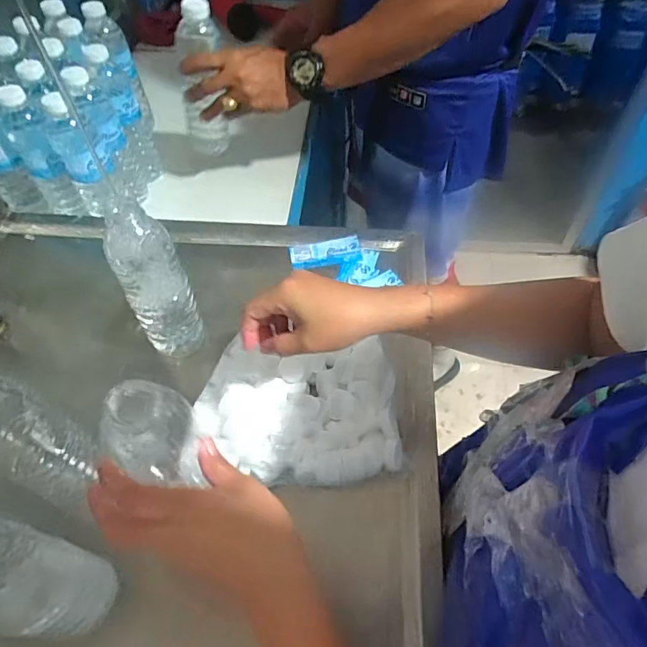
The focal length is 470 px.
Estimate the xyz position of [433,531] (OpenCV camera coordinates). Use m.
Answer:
(0.111, 0.206, 0.464)

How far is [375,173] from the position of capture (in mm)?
987

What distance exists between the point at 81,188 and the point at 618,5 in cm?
138.4

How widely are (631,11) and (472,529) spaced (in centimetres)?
154.6

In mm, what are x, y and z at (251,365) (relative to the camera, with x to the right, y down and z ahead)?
(-75, 44, 515)

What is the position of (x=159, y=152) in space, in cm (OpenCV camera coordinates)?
(-27.7, -29.3, 83.4)

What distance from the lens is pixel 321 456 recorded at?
482 millimetres

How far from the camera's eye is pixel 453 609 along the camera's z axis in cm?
36.9

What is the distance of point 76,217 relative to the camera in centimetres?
72.2

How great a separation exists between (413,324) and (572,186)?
1.952 meters

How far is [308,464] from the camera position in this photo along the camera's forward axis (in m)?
0.476

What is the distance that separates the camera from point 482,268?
1.933 meters

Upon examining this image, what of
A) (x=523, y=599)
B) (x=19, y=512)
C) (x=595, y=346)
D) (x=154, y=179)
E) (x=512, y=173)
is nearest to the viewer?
(x=523, y=599)

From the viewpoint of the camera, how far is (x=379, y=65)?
63.0 cm

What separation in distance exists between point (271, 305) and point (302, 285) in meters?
0.032

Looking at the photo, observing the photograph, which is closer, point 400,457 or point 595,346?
point 595,346

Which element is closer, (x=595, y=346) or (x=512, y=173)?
(x=595, y=346)

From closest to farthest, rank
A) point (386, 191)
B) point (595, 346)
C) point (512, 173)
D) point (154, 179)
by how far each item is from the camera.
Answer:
point (595, 346) < point (154, 179) < point (386, 191) < point (512, 173)

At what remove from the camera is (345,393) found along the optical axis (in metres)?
0.509

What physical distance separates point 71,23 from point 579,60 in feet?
4.088

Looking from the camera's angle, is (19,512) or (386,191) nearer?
(19,512)

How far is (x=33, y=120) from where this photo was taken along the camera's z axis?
2.123 feet

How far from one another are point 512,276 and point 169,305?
1778 mm
